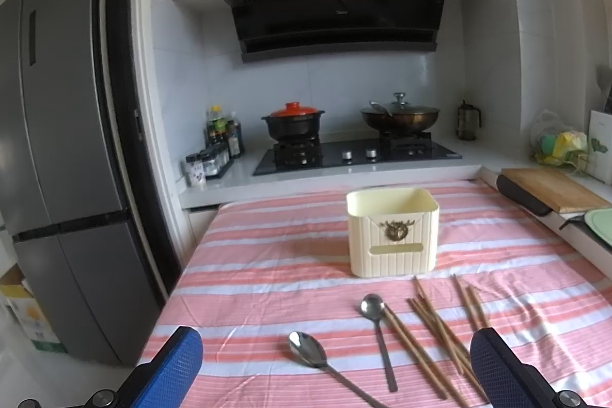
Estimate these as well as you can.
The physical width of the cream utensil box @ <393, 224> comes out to sixteen centimetres.
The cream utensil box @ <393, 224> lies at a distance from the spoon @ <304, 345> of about twenty-four centimetres.
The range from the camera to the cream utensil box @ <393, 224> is fifty-two centimetres.
